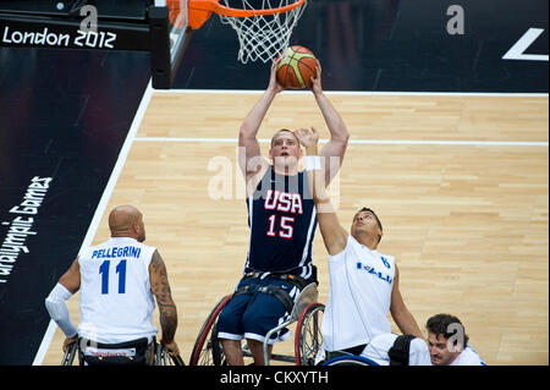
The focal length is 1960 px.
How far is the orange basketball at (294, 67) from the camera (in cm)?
1407.0
